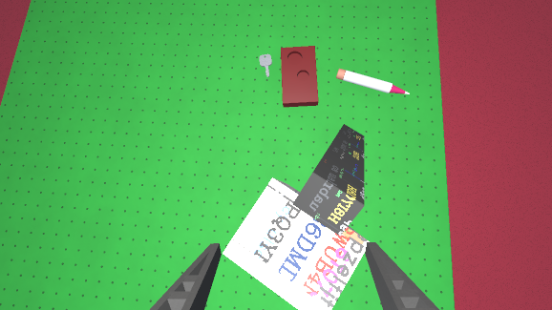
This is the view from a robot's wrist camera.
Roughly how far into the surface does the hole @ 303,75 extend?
About 0.7 centimetres.

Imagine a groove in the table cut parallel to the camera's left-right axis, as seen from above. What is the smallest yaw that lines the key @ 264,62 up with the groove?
About 82°.

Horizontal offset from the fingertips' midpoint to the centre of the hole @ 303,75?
About 23.3 centimetres.

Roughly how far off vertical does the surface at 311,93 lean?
About 90°.

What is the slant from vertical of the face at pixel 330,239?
About 90°.

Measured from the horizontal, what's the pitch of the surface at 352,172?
About 61°.

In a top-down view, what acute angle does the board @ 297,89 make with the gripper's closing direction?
About 88°.

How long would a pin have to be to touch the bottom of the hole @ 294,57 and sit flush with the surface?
About 0.6 centimetres.

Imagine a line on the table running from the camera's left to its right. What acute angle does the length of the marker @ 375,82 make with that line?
About 19°.

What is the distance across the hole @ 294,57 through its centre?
About 2.7 centimetres.

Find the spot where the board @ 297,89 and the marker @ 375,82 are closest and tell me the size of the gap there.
About 3.6 centimetres.

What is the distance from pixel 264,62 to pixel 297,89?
About 9.1 centimetres.

